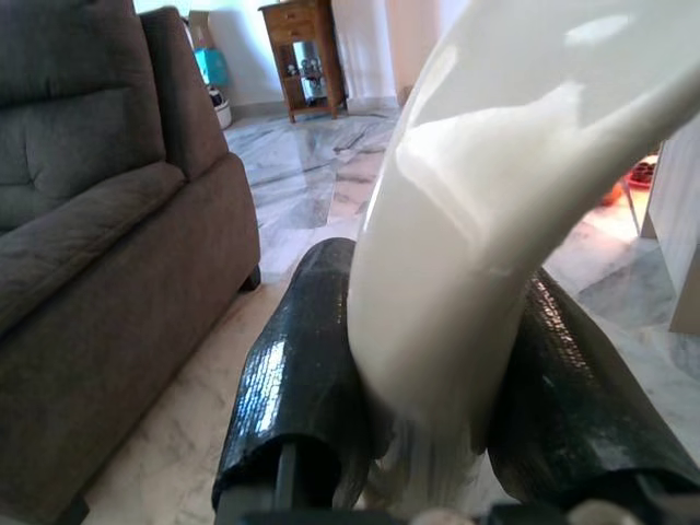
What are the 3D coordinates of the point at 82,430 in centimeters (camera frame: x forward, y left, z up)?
(87.1, 52.6, -34.2)

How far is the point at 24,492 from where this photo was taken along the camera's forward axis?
2.677 feet

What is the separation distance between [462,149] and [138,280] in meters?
0.99

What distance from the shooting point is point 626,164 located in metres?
0.07

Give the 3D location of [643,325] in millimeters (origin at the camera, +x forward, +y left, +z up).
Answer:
(1068, -715, -165)

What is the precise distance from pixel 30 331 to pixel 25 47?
1.955 ft

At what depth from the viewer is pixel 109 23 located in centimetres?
91.0

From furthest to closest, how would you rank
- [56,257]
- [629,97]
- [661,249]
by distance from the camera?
[661,249] > [56,257] > [629,97]

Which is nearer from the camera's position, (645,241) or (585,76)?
(585,76)

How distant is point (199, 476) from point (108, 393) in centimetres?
27.0

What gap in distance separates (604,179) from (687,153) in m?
1.22

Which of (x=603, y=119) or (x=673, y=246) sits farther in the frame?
(x=673, y=246)

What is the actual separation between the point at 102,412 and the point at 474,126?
1.04m

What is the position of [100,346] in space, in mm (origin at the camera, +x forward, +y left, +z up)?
(886, 499, -178)

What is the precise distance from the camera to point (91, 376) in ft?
2.87

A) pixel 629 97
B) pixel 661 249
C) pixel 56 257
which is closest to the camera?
pixel 629 97

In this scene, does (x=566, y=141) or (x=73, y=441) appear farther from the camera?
(x=73, y=441)

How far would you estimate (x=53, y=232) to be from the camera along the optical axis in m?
0.86

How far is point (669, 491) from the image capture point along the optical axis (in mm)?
75

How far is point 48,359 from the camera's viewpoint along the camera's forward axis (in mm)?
823

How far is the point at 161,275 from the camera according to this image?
1004mm

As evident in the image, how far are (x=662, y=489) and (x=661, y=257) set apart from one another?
1.43m

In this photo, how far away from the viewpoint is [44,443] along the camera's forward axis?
0.82 m
